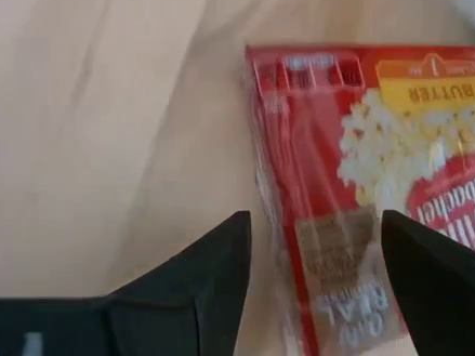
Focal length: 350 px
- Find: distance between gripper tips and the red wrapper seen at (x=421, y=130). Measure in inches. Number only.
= 2.2
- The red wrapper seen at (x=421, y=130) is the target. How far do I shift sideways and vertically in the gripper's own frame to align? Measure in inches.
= right: 1.5, up: 0.8
